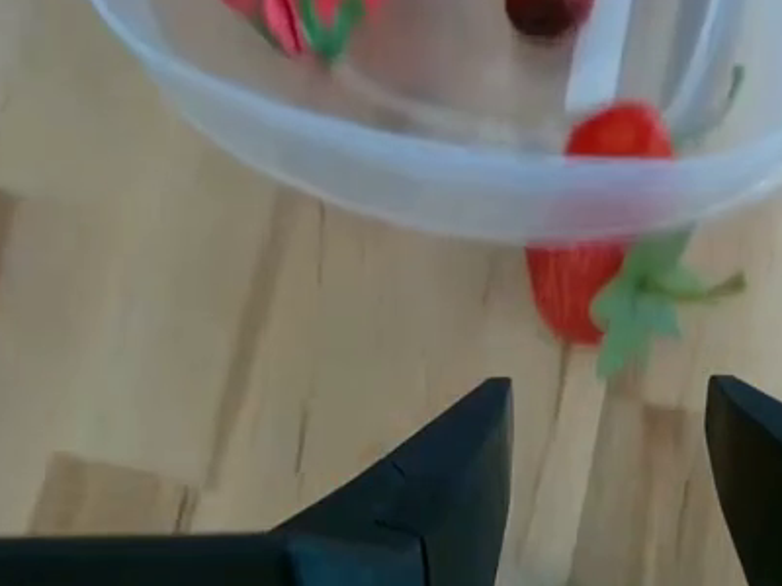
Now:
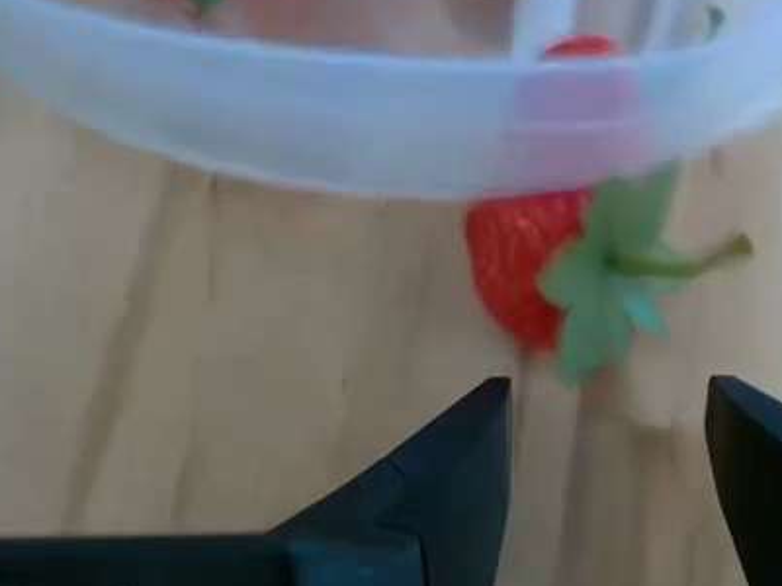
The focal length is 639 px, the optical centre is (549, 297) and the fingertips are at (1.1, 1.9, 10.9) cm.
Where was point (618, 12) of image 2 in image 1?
[657, 66]
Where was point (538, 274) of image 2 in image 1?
[584, 297]
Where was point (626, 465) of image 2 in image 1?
[639, 435]
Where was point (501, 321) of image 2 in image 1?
[552, 327]
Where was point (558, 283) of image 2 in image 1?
[599, 307]
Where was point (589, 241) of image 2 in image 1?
[624, 277]
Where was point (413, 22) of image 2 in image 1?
[488, 70]
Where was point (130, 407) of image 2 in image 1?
[255, 385]
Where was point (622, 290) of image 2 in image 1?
[648, 306]
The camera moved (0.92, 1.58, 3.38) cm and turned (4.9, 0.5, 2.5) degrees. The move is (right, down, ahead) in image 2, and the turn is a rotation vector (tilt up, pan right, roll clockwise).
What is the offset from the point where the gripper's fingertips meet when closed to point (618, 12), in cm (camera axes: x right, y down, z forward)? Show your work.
In image 1: (657, 66)
Lens distortion: small
With the camera's turn undone = (657, 66) rotated by (-4.9, -0.5, -2.5) degrees = (640, 122)
Parallax in y = 122 − 12 = 110 px
Pixels from centre = 122 − 297 = -175 px
Depth = (focal length × move down − pixels from centre × move ahead) / parallax = (639 × 1.58 − (-175) × 3.38) / 110 = (1009.62 − (-591.5)) / 110 = 1601.12 / 110 = 14.6 cm
Right of the camera = (x − centre x) × depth / focal length = (618 − 549) × 14.6 / 639 = 1.6 cm
Down from the camera = (y − centre y) × depth / focal length = (12 − 297) × 14.6 / 639 = -6.5 cm
From the fingertips = (right, down, depth) − fingertips = (1.6, -6.5, 14.6) − (1.1, 1.9, 10.9) = (0.5, -8.4, 3.7) cm
Would closing now pinch that exact spot? no
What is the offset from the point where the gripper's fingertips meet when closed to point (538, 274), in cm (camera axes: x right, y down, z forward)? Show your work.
In image 1: (584, 297)
Lens distortion: small
With the camera's turn undone = (584, 297) rotated by (-4.9, -0.5, -2.5) degrees = (580, 350)
Parallax in y = 350 − 274 = 76 px
Pixels from centre = 350 − 297 = 53 px
Depth = (focal length × move down − pixels from centre × move ahead) / parallax = (639 × 1.58 − 53 × 3.38) / 76 = (1009.62 − 179.14) / 76 = 830.48 / 76 = 10.9 cm
Right of the camera = (x − centre x) × depth / focal length = (538 − 549) × 10.9 / 639 = -0.2 cm
Down from the camera = (y − centre y) × depth / focal length = (274 − 297) × 10.9 / 639 = -0.4 cm
From the fingertips = (right, down, depth) − fingertips = (-0.2, -0.4, 10.9) − (1.1, 1.9, 10.9) = (-1.3, -2.3, 0.0) cm
Would closing now pinch that exact spot? no
